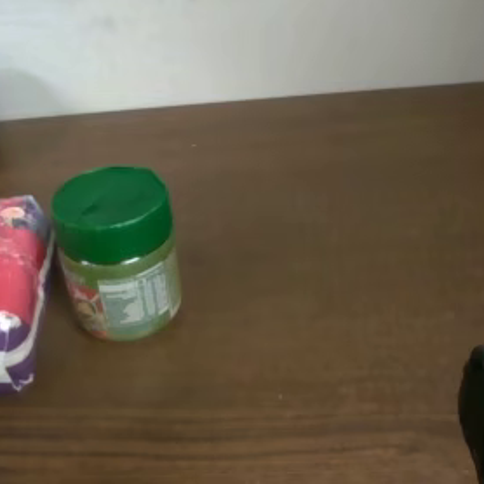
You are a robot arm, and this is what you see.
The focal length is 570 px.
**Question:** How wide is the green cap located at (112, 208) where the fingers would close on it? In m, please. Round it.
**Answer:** 0.06 m.

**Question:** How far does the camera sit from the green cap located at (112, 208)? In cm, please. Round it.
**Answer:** 30 cm.

